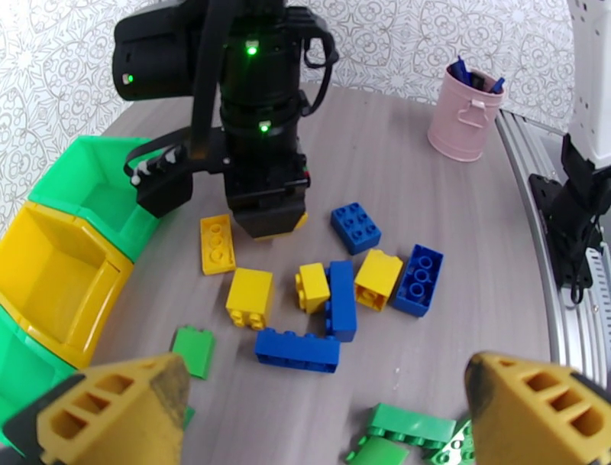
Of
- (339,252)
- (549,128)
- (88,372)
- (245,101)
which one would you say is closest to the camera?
(88,372)

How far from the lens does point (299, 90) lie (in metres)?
0.218

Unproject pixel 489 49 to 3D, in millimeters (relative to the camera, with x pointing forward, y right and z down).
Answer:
(471, 325, -327)

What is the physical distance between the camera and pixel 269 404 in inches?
8.72

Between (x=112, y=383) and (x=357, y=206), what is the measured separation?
290mm

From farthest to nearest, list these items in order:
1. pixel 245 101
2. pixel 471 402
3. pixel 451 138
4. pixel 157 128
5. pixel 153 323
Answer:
pixel 157 128
pixel 451 138
pixel 153 323
pixel 245 101
pixel 471 402

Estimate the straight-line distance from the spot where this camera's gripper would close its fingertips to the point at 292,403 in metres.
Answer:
0.166

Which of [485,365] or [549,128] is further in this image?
[549,128]

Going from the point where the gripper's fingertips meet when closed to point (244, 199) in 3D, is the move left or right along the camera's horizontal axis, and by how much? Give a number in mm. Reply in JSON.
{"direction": "left", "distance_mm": 56}

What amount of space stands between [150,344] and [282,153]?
207 millimetres

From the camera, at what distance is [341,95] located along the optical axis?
0.523 metres

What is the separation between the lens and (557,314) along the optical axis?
0.268 meters

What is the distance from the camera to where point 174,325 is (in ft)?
0.850

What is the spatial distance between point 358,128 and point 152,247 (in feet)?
1.070

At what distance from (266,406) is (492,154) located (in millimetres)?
460

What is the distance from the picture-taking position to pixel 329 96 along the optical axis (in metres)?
0.519

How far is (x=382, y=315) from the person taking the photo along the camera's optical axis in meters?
0.276

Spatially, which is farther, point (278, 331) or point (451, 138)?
point (451, 138)

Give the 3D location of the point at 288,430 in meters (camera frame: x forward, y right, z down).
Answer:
(0.208, -0.024, 0.163)

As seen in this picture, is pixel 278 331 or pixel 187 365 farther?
pixel 278 331

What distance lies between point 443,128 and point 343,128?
0.146 meters

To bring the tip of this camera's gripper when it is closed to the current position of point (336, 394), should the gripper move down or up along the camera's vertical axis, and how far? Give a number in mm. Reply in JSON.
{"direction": "down", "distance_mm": 91}

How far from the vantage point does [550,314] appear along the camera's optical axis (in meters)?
0.273

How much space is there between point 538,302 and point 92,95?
74.7cm

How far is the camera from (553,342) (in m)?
0.252

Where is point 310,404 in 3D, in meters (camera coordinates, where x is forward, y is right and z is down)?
(0.223, -0.007, 0.145)

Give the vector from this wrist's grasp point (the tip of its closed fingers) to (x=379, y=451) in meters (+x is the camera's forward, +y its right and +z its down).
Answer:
(0.087, 0.040, 0.114)
